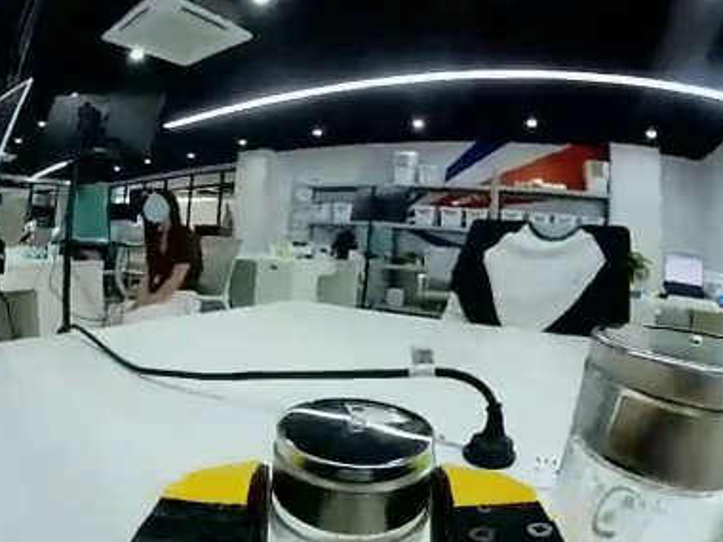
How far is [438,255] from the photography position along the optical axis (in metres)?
4.20

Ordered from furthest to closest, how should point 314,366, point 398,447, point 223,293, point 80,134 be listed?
point 223,293 → point 80,134 → point 314,366 → point 398,447

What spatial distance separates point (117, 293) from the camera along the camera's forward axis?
1985mm

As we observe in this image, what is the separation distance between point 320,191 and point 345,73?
1844 mm

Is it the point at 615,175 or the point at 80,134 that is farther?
the point at 615,175

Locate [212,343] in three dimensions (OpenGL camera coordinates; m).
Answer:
(-0.197, -0.095, -0.500)

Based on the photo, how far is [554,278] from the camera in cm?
85.2

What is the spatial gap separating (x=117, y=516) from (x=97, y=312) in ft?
6.48

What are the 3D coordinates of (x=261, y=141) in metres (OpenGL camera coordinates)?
(-1.402, 1.844, -5.374)

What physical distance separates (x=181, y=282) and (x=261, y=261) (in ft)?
4.36

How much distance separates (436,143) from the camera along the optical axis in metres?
5.39

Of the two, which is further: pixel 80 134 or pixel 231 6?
pixel 231 6

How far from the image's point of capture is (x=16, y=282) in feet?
4.23

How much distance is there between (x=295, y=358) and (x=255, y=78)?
449.1 centimetres

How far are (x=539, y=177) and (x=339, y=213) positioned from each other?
2684 millimetres

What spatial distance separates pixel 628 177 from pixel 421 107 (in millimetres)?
2777

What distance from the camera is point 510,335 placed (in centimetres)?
71.3

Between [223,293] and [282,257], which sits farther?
[282,257]

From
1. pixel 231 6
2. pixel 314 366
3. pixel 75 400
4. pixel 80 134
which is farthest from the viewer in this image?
pixel 231 6

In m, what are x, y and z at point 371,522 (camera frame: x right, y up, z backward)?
(0.003, -0.062, -0.086)

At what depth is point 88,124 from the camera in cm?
139.5

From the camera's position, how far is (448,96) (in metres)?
4.47

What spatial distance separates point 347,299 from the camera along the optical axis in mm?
4048
